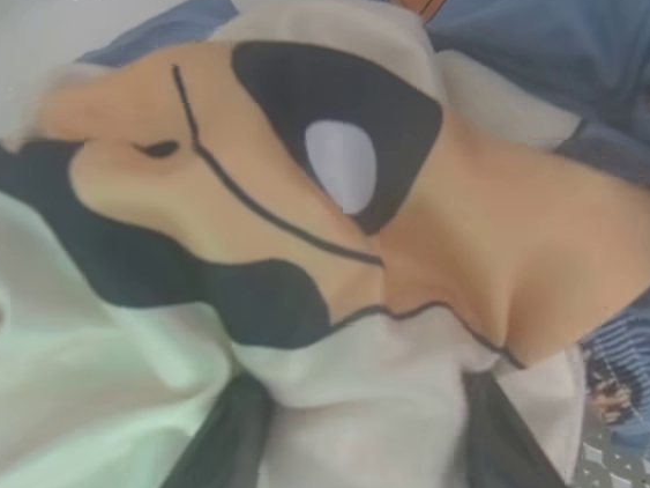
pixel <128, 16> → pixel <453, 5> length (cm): 9.3
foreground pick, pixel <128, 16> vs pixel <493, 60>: pixel <493, 60>
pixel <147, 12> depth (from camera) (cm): 17.3
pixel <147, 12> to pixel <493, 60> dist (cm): 10.2
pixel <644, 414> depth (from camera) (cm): 10.4
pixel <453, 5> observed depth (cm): 13.1
